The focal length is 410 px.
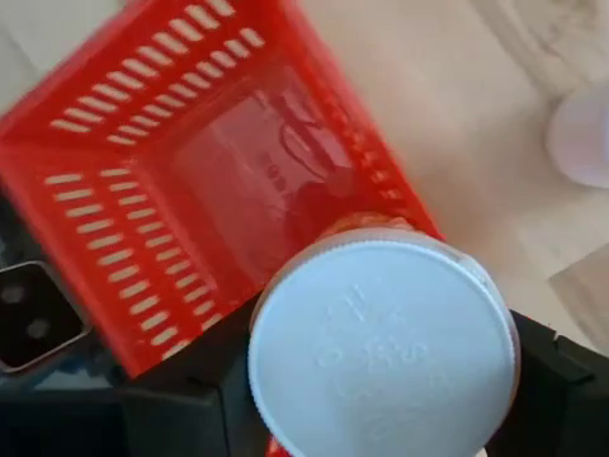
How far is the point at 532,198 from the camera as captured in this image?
161 millimetres

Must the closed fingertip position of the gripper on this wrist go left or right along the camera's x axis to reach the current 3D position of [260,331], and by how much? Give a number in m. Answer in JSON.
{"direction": "left", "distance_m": 0.025}

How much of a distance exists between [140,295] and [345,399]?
4.62 inches

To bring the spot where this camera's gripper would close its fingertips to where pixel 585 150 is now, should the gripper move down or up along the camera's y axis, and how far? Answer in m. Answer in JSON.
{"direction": "up", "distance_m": 0.044}

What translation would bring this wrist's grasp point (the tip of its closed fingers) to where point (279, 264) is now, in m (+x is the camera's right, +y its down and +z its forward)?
(-0.029, -0.002, 0.081)

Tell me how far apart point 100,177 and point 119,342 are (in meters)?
0.069

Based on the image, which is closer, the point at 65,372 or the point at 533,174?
the point at 533,174

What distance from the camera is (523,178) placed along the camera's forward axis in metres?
0.160

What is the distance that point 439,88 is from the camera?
0.533ft

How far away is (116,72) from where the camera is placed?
14.2 cm

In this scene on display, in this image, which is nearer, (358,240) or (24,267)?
(358,240)

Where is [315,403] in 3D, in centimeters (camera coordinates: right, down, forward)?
(0.2, 3.1, 7.2)

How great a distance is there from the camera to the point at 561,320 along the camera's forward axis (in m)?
0.166

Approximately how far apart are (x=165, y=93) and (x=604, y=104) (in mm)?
150

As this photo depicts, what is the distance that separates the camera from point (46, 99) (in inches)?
5.40

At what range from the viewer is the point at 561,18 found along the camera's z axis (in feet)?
0.487

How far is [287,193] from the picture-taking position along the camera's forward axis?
0.183 m

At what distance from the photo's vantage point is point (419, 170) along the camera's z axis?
0.556 ft

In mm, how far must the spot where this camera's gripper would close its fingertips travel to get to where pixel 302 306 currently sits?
42

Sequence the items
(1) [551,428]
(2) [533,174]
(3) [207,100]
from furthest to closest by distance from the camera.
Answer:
(3) [207,100] > (2) [533,174] > (1) [551,428]

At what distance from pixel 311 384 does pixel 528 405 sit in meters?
0.037

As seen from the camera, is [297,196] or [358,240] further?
[297,196]

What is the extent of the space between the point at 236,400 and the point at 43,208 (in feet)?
0.390

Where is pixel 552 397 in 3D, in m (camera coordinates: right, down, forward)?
(0.038, 0.026, 0.060)

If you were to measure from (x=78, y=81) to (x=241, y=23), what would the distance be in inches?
2.25

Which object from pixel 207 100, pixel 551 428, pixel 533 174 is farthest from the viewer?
pixel 207 100

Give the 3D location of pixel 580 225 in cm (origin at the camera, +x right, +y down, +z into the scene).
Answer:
(11.1, -0.1, 15.8)
